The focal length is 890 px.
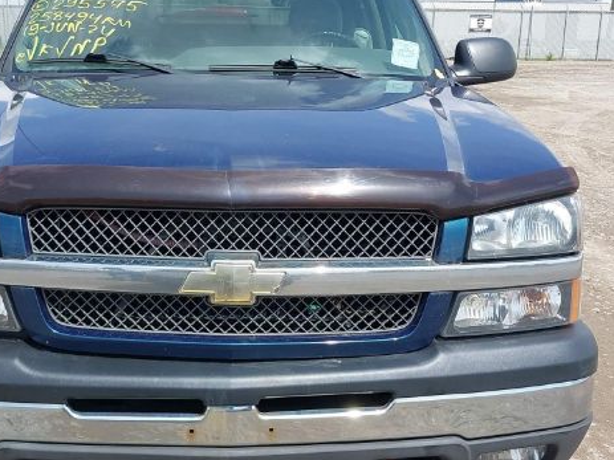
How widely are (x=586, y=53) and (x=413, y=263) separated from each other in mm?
42191

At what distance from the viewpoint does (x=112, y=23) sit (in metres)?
3.56

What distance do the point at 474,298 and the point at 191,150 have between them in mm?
844

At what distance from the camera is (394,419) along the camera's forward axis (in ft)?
7.43

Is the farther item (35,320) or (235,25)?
(235,25)

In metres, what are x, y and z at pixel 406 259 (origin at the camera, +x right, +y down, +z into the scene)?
(0.26, 0.08, 2.34)

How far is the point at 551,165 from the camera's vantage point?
100 inches

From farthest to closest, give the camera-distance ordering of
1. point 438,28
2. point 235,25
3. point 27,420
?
1. point 438,28
2. point 235,25
3. point 27,420

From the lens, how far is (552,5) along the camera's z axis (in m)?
81.7

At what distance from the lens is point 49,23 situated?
11.8 feet

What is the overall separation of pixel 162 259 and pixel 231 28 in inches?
65.3

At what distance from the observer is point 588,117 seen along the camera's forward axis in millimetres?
15771

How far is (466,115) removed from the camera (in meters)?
2.91

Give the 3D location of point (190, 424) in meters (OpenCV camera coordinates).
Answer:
(-0.29, 0.48, 2.17)

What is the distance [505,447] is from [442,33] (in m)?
40.9

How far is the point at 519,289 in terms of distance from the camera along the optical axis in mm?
2437

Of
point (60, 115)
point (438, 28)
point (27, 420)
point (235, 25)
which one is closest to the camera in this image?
point (27, 420)

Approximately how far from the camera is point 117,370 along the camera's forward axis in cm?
220

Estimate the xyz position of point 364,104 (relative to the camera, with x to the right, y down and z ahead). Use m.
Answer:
(0.18, -0.41, 2.93)

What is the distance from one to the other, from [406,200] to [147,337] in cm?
75

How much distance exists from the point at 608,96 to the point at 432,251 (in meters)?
19.6

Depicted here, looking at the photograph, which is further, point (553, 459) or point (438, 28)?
point (438, 28)

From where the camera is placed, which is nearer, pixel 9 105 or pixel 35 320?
pixel 35 320
